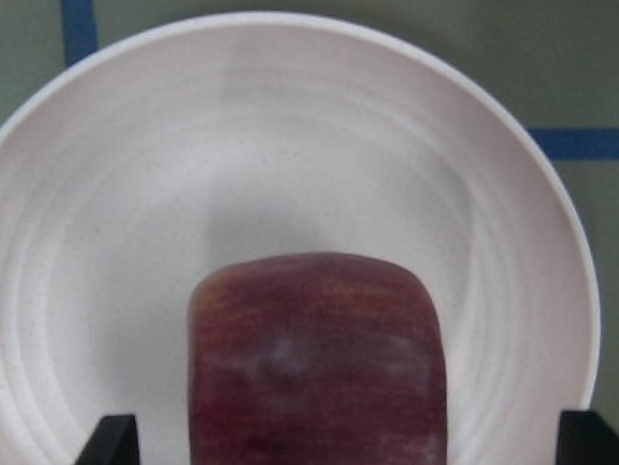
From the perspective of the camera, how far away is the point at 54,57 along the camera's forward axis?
0.21 metres

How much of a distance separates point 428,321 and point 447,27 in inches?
3.67

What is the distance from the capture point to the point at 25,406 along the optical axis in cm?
22.0

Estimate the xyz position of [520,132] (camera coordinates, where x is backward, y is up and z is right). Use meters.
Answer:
(-0.193, 0.027, 0.058)

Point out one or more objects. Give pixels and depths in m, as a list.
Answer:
- apple (318,397): 0.152 m

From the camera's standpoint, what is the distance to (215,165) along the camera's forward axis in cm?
21.0

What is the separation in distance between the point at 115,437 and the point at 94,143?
0.10m

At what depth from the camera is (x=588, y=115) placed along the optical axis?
0.712ft

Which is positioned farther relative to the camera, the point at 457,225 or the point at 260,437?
the point at 457,225

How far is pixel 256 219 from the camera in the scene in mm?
216

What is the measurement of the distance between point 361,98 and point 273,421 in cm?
9.7

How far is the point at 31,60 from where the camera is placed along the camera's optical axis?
20.6cm

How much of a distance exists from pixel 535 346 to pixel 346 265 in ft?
0.27

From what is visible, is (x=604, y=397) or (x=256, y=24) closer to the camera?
(x=256, y=24)

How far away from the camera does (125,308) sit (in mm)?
220

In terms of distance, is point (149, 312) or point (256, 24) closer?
point (256, 24)

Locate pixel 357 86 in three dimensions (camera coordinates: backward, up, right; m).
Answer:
(-0.199, 0.041, 0.013)

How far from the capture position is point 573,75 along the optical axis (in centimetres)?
21.4
